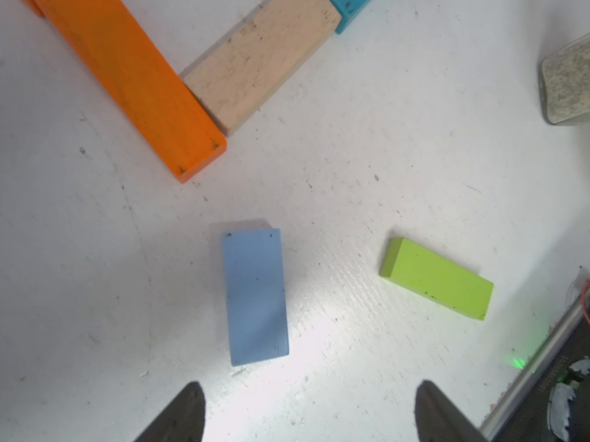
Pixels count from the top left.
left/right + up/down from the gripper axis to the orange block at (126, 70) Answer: 7 centimeters to the left and 8 centimeters up
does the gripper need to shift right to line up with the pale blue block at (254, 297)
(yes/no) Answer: no
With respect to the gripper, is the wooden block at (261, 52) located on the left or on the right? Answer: left
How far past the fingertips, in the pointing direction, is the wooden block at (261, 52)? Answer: ~11 centimeters
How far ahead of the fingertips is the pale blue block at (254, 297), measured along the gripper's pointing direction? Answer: ~5 centimeters
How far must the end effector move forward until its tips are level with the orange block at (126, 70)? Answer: ~8 centimeters
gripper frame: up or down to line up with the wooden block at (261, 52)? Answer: up
